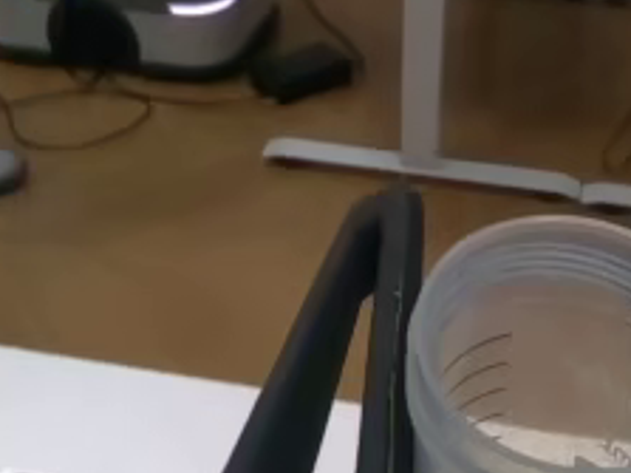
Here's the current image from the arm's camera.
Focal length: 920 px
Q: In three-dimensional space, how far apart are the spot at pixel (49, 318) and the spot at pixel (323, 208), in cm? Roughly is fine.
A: 49 centimeters.
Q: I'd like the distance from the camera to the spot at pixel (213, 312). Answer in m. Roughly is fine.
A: 1.44 meters.
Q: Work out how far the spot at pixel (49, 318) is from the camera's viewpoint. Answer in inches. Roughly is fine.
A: 57 inches.
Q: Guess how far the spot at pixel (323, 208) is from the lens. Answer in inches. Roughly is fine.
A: 65 inches.
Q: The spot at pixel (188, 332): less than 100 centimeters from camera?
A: No.
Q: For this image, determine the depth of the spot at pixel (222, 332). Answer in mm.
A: 1403 millimeters.
